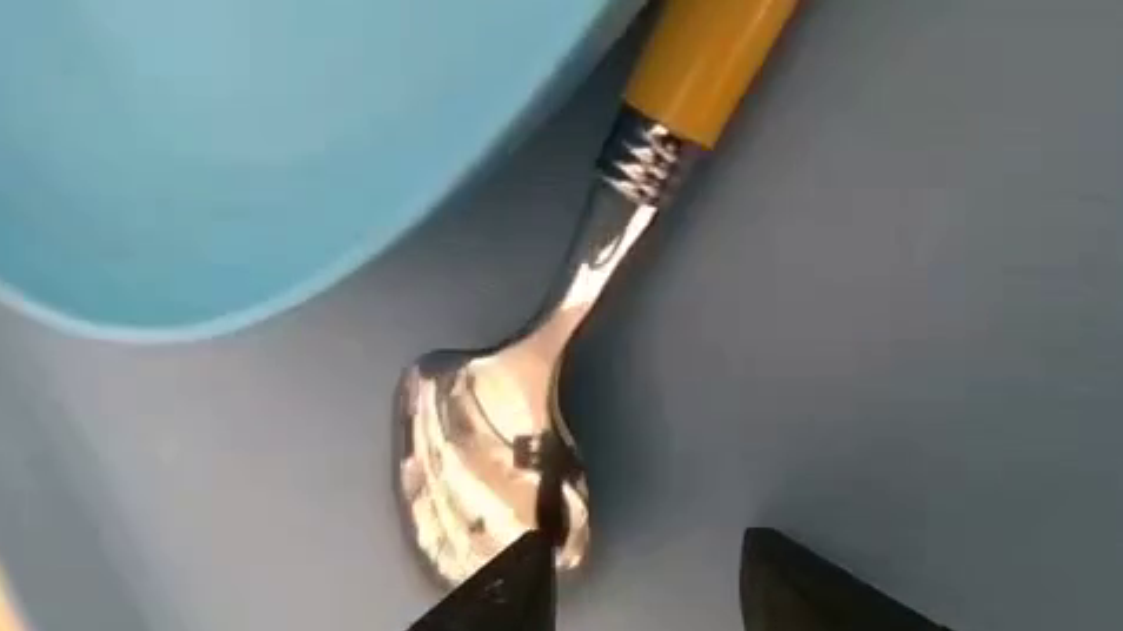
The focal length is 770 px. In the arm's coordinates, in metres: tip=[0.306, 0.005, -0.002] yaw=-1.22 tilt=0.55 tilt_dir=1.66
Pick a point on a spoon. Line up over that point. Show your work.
Spoon: at (490, 483)
Going straight down, the gripper lands at: (702, 535)
Error right in the picture ~ -0.030 m
Error up in the picture ~ 0.008 m
Picture right, in the arm's axes = (cos(yaw), sin(yaw)) = (cos(-1.22), sin(-1.22)) = (0.344, -0.939)
Picture up, in the arm's axes = (-sin(yaw), cos(yaw)) = (0.939, 0.344)
Move = error right * picture right + error up * picture up = -0.030 * (0.344, -0.939) + 0.008 * (0.939, 0.344) = (-0.003, 0.031) m
New position = tip + move = (0.306, 0.005) + (-0.003, 0.031) = (0.303, 0.036) m
Distance to move = sqrt((-0.003)**2 + 0.031**2) = 0.031 m
Lined up already (within 0.02 m)? 0.031 >= 0.02, so no
